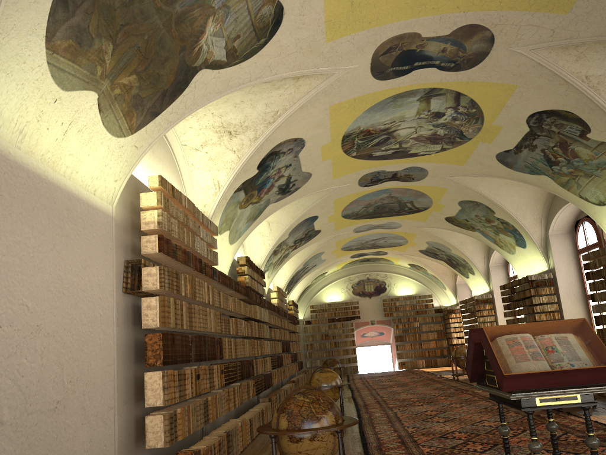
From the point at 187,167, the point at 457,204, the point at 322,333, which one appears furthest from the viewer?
the point at 322,333

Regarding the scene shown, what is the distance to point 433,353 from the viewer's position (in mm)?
35117

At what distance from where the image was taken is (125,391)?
7738 mm

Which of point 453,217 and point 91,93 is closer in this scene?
point 91,93

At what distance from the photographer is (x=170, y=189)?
874 cm

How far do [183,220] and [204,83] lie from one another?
7.96 ft

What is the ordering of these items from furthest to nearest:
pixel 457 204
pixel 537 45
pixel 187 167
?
pixel 457 204 → pixel 187 167 → pixel 537 45

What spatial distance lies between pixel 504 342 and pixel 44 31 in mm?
6057

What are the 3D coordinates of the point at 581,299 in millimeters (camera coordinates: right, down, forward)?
(9959, 2196, 18767)

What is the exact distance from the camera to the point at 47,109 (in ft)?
18.9

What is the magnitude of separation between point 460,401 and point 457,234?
12.3 meters

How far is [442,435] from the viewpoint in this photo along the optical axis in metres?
10.2

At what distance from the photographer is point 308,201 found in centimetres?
1859

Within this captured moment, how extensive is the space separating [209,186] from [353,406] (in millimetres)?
8690

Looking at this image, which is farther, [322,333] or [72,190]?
[322,333]

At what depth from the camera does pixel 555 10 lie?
29.9 ft

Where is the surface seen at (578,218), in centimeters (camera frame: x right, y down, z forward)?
(987, -68, 1880)

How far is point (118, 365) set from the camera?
7.60m

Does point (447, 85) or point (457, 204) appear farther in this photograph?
point (457, 204)

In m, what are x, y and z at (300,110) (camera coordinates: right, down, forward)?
(-0.05, -2.78, 11.43)

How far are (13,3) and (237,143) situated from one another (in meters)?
6.93

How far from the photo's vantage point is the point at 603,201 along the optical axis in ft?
46.8

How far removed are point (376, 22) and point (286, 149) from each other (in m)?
4.38
